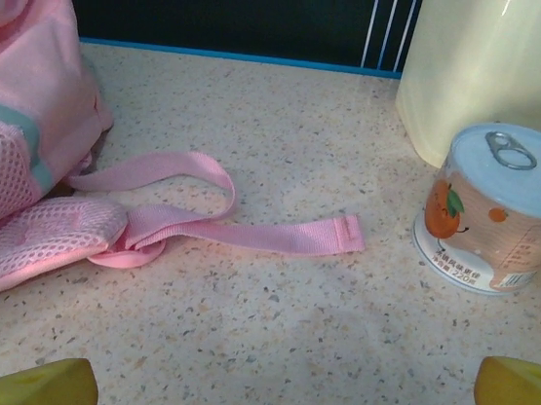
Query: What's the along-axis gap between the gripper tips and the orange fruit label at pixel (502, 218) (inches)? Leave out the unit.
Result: 3.9
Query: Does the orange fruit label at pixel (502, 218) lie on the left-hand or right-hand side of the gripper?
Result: right
